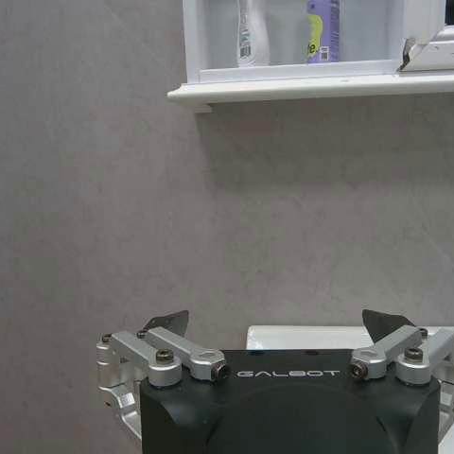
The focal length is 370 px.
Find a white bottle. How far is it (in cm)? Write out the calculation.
Location: (253, 44)
Opposite edges: (238, 33), (267, 33)
Size in pixels = 267 - 238 = 29 px
Actual size ≈ 3.8 cm
Depth = focal length × actual size / size in pixels = 370 × 3.8 / 29 = 48.5 cm
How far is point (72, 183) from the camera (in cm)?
65.1
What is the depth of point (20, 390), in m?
0.743
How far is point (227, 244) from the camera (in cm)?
64.1
